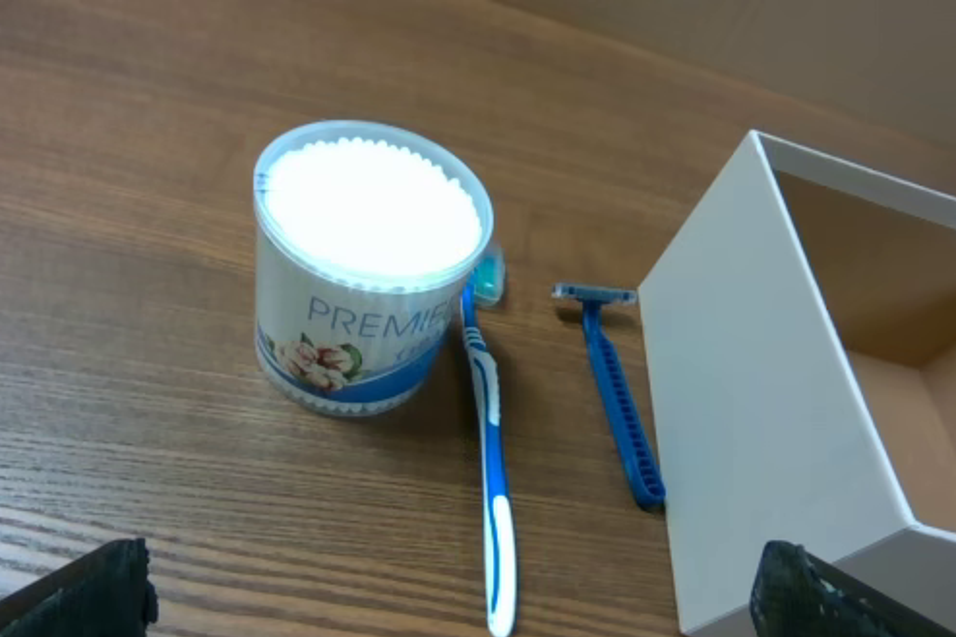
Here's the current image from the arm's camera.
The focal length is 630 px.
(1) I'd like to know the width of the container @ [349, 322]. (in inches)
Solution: 2.8 inches.
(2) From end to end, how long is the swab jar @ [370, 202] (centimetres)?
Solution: 10.8 centimetres.
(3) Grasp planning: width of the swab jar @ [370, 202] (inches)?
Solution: 2.8 inches.
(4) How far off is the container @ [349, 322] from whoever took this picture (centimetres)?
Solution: 20.2 centimetres.
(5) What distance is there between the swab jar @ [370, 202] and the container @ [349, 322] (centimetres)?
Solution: 4.1 centimetres.
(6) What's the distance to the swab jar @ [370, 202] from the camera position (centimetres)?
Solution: 21.0 centimetres.
